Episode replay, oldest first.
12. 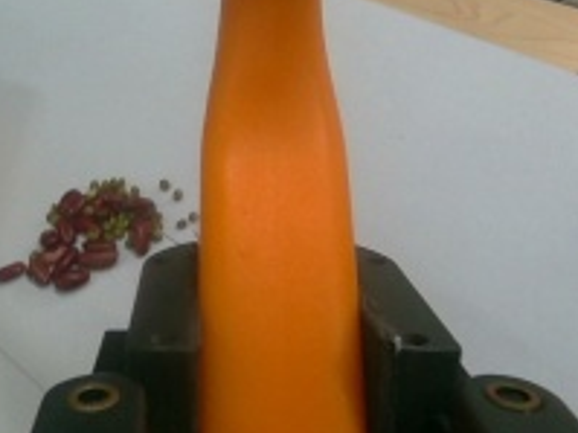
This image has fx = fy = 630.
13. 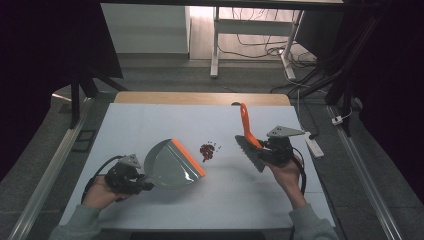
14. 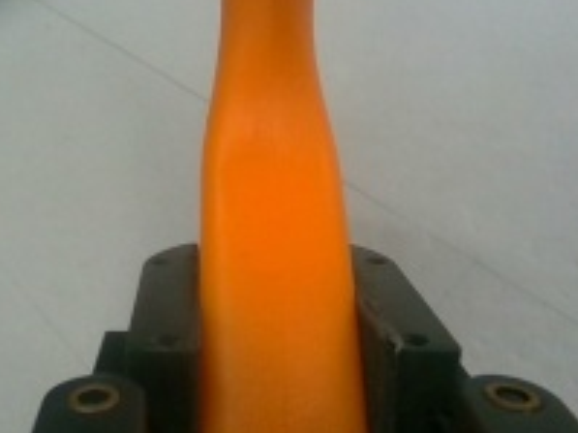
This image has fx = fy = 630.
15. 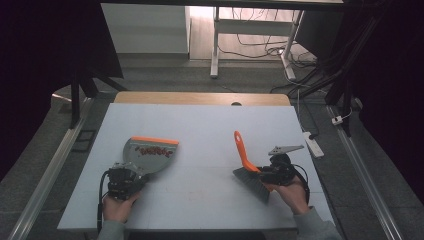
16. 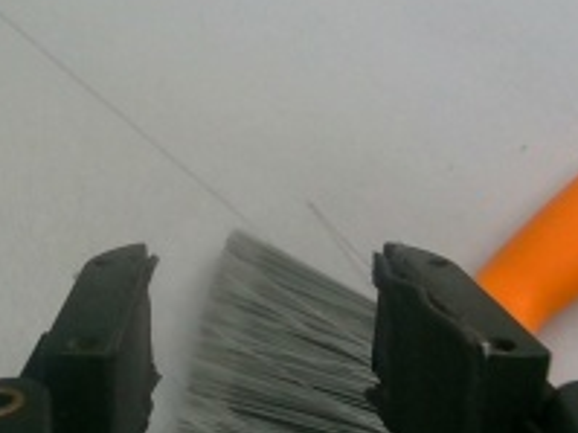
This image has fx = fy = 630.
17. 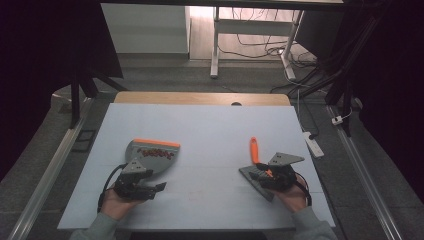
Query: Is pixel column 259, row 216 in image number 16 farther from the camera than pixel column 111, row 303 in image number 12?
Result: Nope
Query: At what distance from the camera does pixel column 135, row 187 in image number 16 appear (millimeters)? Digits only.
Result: 190
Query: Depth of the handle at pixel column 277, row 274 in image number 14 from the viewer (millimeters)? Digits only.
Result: 88
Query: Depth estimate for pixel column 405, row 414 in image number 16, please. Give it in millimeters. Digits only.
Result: 91
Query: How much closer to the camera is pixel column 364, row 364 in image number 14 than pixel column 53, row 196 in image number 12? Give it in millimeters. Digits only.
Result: 202
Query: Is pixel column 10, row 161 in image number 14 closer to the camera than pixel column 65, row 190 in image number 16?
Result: Nope
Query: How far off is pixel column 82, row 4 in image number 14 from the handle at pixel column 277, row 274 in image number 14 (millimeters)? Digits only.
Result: 229
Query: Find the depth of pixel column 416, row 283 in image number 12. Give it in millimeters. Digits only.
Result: 259
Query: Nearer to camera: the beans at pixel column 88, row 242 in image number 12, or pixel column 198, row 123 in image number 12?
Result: beans at pixel column 88, row 242 in image number 12
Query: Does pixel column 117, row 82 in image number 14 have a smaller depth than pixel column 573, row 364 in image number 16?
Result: Nope
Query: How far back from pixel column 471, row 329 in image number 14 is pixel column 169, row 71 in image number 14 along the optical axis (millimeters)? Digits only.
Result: 76
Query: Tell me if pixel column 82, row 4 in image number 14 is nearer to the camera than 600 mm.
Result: Yep
